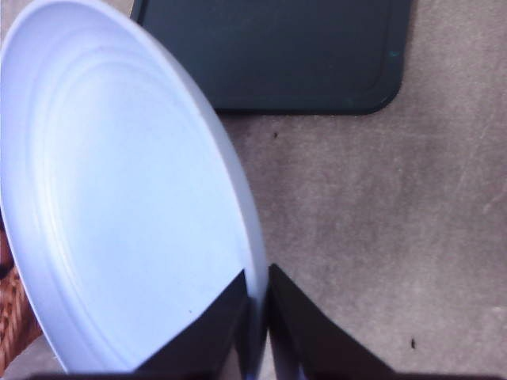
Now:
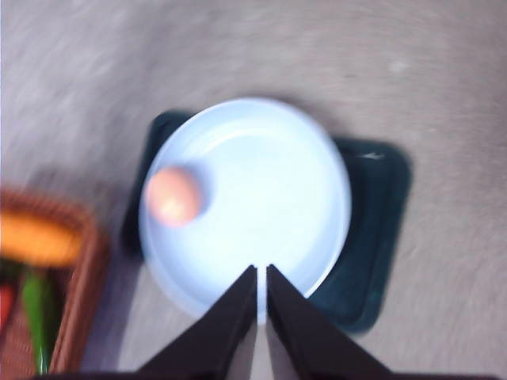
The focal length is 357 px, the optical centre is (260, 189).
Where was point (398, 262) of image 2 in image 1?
[420, 16]
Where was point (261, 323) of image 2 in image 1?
moved
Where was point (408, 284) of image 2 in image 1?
[435, 34]
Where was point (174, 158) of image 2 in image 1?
out of view
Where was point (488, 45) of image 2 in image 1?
out of view
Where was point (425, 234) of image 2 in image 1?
out of view
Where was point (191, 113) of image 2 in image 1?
out of view
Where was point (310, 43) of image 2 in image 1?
out of view
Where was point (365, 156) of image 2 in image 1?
out of view
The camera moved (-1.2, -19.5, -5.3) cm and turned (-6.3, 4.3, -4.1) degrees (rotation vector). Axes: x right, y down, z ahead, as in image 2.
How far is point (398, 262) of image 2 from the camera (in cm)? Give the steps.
Same point in image 1: (420, 16)
Lens distortion: small
With the camera's turn undone = (420, 16) rotated by (6.3, -4.3, 4.1) degrees = (411, -17)
Shift in y = -17 - 262 = -279 px
Pixels from centre = -17 - 189 = -206 px
Depth = (focal length * move down - pixels from centre * move ahead) / shift = (357 * (-19.5) - (-206) * (-5.3)) / (-279) = (-6961.5 - 1091.8) / (-279) = -8053.3 / (-279) = 28.9 cm
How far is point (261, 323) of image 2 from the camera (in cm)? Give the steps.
Same point in image 1: it moved, so can't triangulate
Estimated depth ≈ 11.2 cm
